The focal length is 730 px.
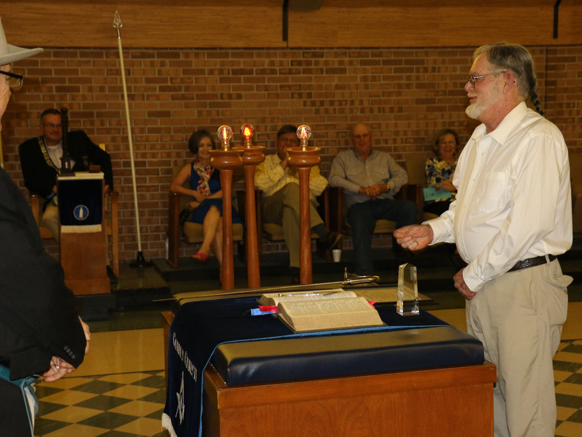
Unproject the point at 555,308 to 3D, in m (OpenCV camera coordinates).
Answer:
(0.93, 0.32, 2.54)

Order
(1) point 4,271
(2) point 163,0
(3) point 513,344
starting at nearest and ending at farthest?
(1) point 4,271, (3) point 513,344, (2) point 163,0

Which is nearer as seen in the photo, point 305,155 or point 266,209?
point 305,155

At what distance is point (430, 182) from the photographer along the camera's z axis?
286 inches

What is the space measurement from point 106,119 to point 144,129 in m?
0.38

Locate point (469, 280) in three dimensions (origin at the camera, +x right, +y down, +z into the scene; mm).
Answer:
(622, 216, 2539)

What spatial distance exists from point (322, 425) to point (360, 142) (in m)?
5.32

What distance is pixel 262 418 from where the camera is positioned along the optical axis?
6.53 ft

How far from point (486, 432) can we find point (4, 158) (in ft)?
19.7

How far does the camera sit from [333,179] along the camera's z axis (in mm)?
6950

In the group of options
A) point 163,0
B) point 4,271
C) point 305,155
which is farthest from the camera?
point 163,0

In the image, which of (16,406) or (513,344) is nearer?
(16,406)

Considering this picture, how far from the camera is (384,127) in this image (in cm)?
786

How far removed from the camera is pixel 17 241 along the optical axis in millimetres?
1604

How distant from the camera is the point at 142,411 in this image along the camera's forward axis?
12.6 feet

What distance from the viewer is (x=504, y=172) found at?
8.33 feet

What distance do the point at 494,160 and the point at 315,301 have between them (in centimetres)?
84

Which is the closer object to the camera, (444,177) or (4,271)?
(4,271)

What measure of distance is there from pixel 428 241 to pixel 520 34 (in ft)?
19.0

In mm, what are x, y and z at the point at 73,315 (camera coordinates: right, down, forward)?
(-530, 236, 1780)

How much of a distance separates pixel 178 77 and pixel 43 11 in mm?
1391

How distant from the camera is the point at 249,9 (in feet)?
24.1

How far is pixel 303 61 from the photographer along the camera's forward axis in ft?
24.9
